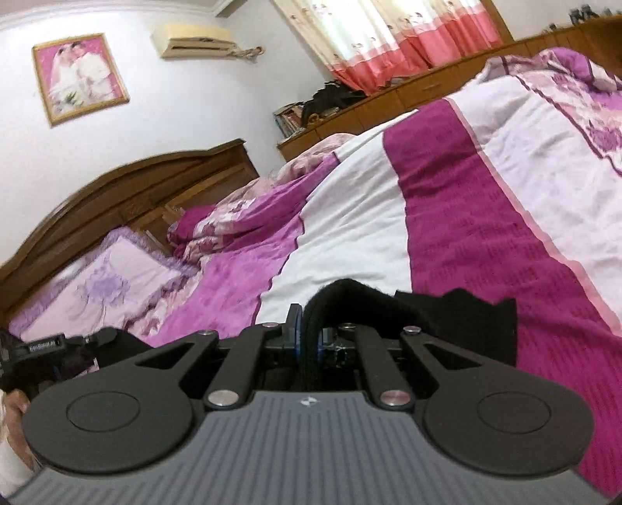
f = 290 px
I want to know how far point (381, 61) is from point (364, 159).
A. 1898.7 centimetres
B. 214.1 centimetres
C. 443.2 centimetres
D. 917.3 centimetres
B. 214.1 centimetres
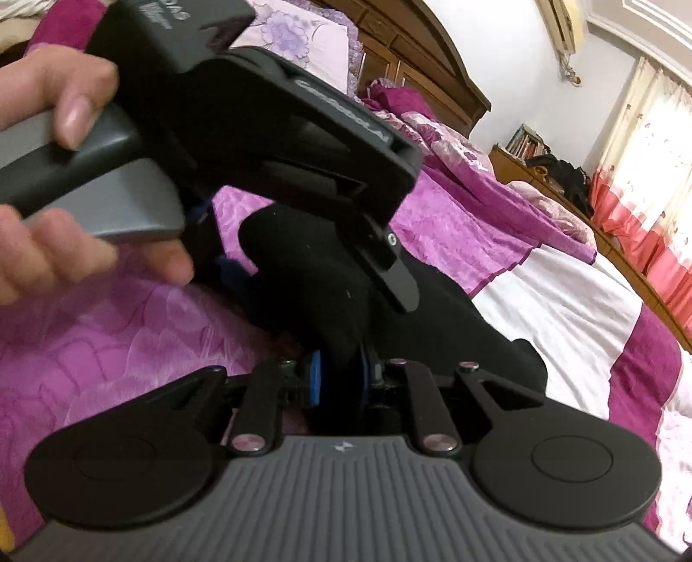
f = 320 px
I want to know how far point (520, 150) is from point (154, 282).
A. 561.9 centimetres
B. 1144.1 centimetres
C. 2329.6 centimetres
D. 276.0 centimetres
D. 276.0 centimetres
